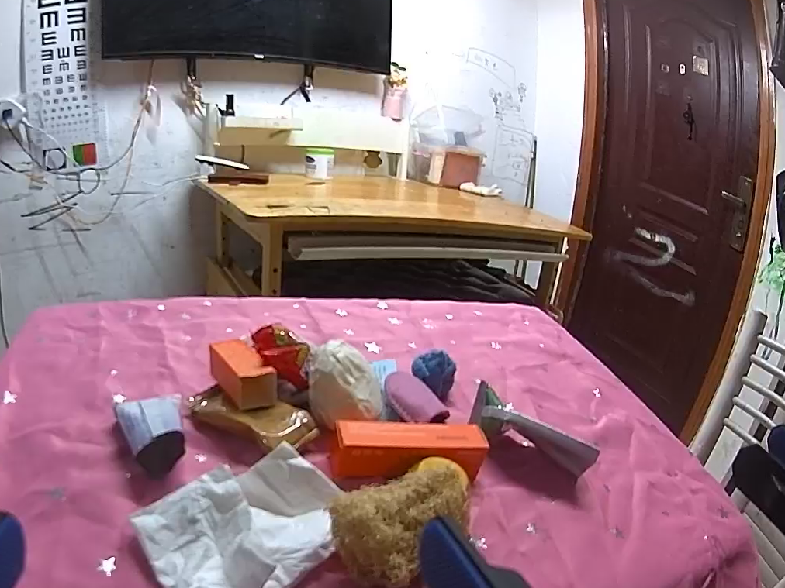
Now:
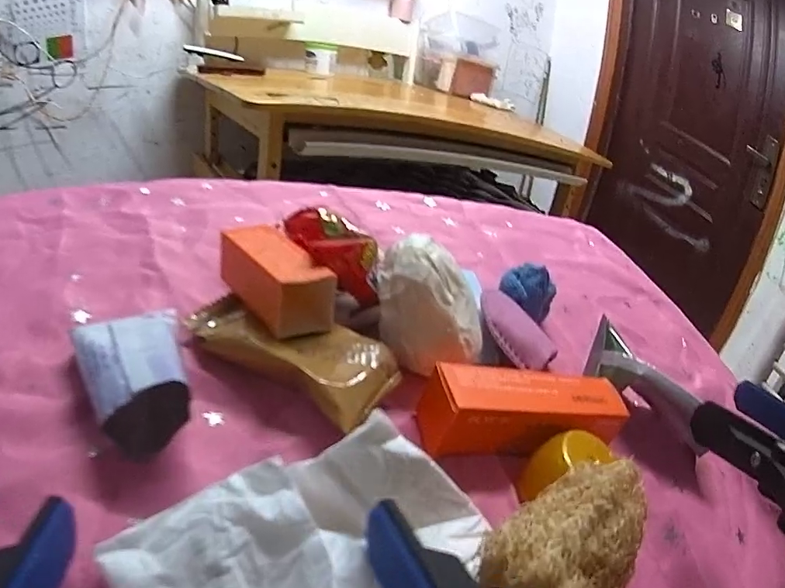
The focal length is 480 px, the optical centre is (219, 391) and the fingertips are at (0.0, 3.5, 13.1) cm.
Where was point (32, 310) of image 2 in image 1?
[84, 393]
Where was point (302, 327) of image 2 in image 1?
[256, 403]
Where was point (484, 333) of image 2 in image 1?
[385, 401]
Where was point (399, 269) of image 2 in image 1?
[317, 364]
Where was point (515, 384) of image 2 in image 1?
[390, 431]
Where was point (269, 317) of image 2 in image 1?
[235, 397]
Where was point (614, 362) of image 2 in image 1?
[489, 413]
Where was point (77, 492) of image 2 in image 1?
[119, 495]
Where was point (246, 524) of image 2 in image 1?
[209, 497]
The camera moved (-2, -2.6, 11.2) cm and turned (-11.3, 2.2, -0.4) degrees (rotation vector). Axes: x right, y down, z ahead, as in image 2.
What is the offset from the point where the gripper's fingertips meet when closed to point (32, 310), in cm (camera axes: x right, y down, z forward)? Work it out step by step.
Match in image 1: (84, 393)
Lens distortion: too large to triangulate
Depth by eye ≈ 21.7 cm
Right of the camera ≈ -9.0 cm
Down from the camera ≈ -3.9 cm
From the fingertips = (right, down, depth) - fingertips = (-9.0, -3.9, 21.7) - (0.0, 3.5, 13.1) = (-9.0, -7.4, 8.6) cm
Between the fingers? no
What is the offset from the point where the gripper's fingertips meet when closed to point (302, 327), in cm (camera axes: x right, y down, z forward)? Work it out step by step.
Match in image 1: (256, 403)
Lens distortion: small
Without the rotation = (256, 403) rotated by (11.3, -2.2, 0.4) degrees = (238, 308)
Parallax in x = 238 - 302 = -64 px
Pixels from centre = 238 - 219 = 19 px
Depth = (focal length * move right - pixels from centre * move ahead) / parallax = (480 * (-2) - 19 * 11.2) / (-64) = (-960 - 212.8) / (-64) = -1172.8 / (-64) = 18.3 cm
Right of the camera = (x - centre x) * depth / focal length = (302 - 219) * 18.3 / 480 = 3.2 cm
Down from the camera = (y - centre y) * depth / focal length = (327 - 391) * 18.3 / 480 = -2.4 cm
From the fingertips = (right, down, depth) - fingertips = (3.2, -2.4, 18.3) - (0.0, 3.5, 13.1) = (3.2, -5.9, 5.2) cm
Between the fingers? no
